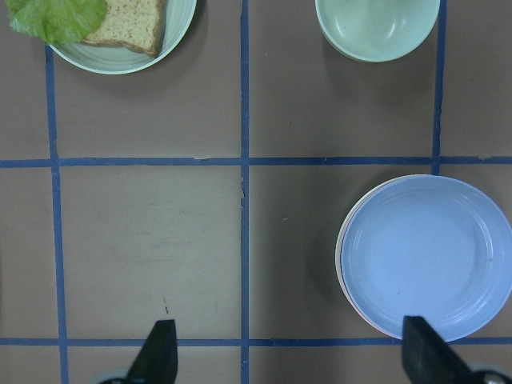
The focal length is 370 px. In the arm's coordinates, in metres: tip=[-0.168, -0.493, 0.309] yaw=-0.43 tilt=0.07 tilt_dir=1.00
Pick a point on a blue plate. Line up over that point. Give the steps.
Blue plate: pixel (426, 252)
Spot straight below the gripper: (267, 226)
Offset right in the picture ≈ 0.202 m
Offset up in the picture ≈ -0.038 m
Picture right, in the arm's axes = (cos(yaw), sin(yaw)) = (cos(-0.43), sin(-0.43)) = (0.909, -0.417)
Picture up, in the arm's axes = (-sin(yaw), cos(yaw)) = (0.417, 0.909)
Move = offset right * picture right + offset up * picture up = 0.202 * (0.909, -0.417) + (-0.038) * (0.417, 0.909) = (0.168, -0.119) m
New position = tip + move = (-0.168, -0.493) + (0.168, -0.119) = (0.000, -0.612) m
Length of the move = sqrt(0.168^2 + (-0.119)^2) = 0.206 m
Lined up before moving (within 0.02 m)? 0.206 >= 0.02, so no
